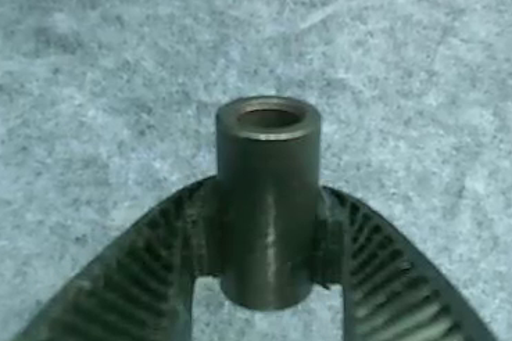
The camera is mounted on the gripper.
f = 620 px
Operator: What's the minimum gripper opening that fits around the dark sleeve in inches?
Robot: Around 0.7 inches, I'd say.
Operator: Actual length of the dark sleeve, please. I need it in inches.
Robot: around 1.5 inches
